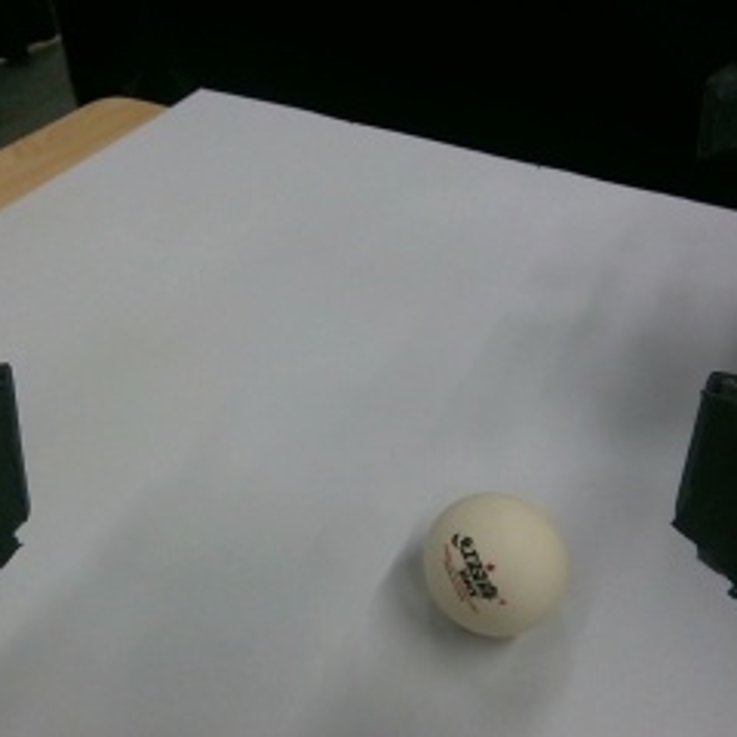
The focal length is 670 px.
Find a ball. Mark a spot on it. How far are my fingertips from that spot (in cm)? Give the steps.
Where the fingertips would meet: pixel (345, 414), depth: about 11.4 cm
Ball: pixel (492, 563), depth: about 17.5 cm
Forward = object depth - fingertip depth = 17.5 - 11.4 = 6.1 cm
Right of the fingertips: about 4.4 cm
Down from the fingertips: about 4.3 cm
Total distance = sqrt(forward^2 + right^2 + down^2) = sqrt(6.1^2 + 4.4^2 + 4.3^2) = 8.7 cm
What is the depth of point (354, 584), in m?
0.21
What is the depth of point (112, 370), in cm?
28.3
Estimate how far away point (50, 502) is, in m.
0.23
